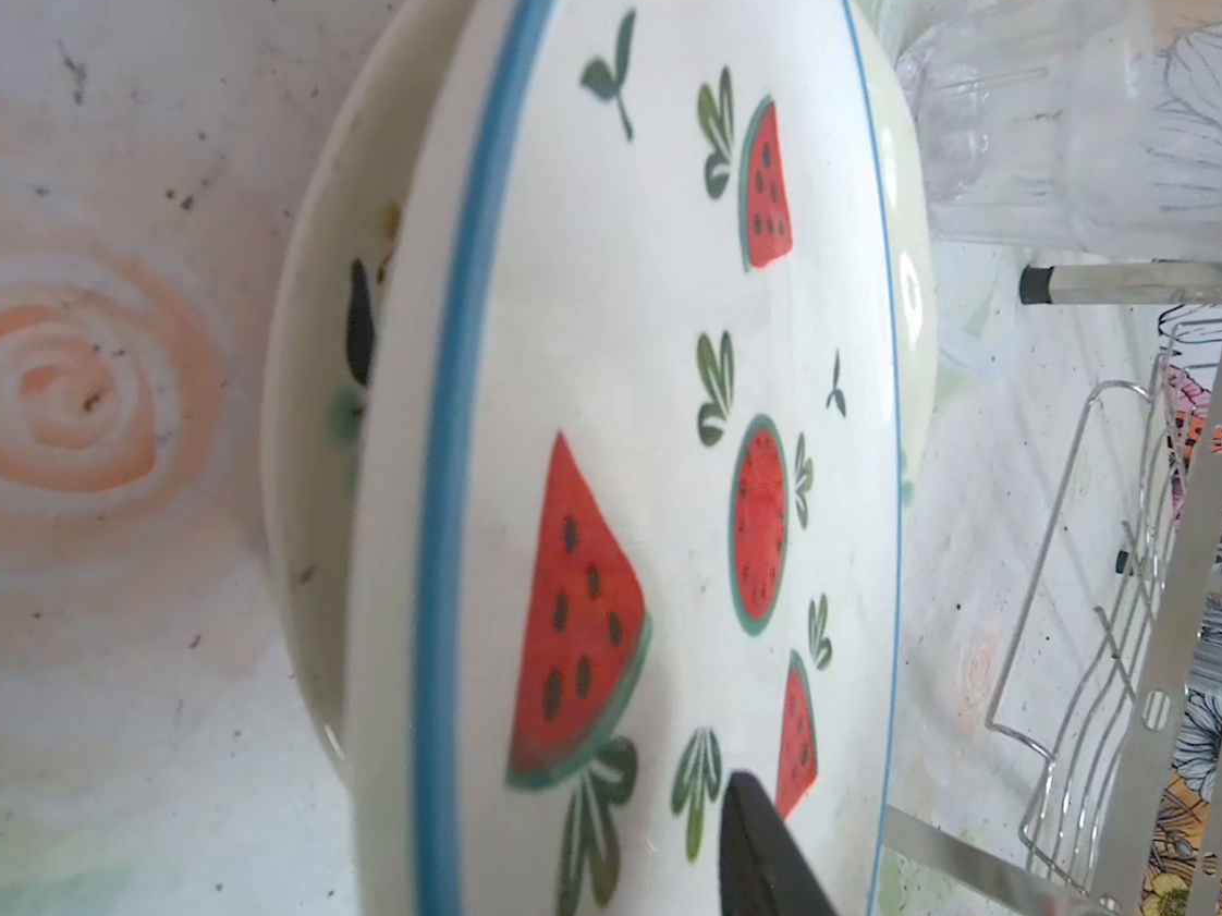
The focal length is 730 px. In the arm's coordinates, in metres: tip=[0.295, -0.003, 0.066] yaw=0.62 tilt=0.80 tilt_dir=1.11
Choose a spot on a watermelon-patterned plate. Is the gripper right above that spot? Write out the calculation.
Watermelon-patterned plate: at (625, 576)
Where the gripper would land: (597, 824)
Offset right in the picture ≈ 0.011 m
Offset up in the picture ≈ 0.026 m
Picture right, in the arm's axes = (cos(yaw), sin(yaw)) = (cos(0.62), sin(0.62)) = (0.814, 0.581)
Picture up, in the arm's axes = (-sin(yaw), cos(yaw)) = (-0.581, 0.814)
Move = offset right × picture right + offset up × picture up = 0.011 × (0.814, 0.581) + 0.026 × (-0.581, 0.814) = (-0.006, 0.028) m
Goal = tip + move = (0.295, -0.003) + (-0.006, 0.028) = (0.289, 0.025) m
Distance to move = √((-0.006)² + 0.028²) = 0.029 m
Lined up (within 0.02 m)? 0.029 ≥ 0.02, so no
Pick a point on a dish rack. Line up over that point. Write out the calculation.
Dish rack: at (1192, 626)
Where the gripper would land: (597, 824)
Offset right in the picture ≈ 0.242 m
Offset up in the picture ≈ -0.035 m (measured parallel to the ground, though from here the point appears above the landing spot)
Picture right, in the arm's axes = (cos(yaw), sin(yaw)) = (cos(0.62), sin(0.62)) = (0.814, 0.581)
Picture up, in the arm's axes = (-sin(yaw), cos(yaw)) = (-0.581, 0.814)
Move = offset right × picture right + offset up × picture up = 0.242 × (0.814, 0.581) + (-0.035) × (-0.581, 0.814) = (0.217, 0.112) m
Goal = tip + move = (0.295, -0.003) + (0.217, 0.112) = (0.512, 0.109) m
Distance to move = √(0.217² + 0.112²) = 0.244 m
Already lined up (within 0.02 m)? 0.244 ≥ 0.02, so no
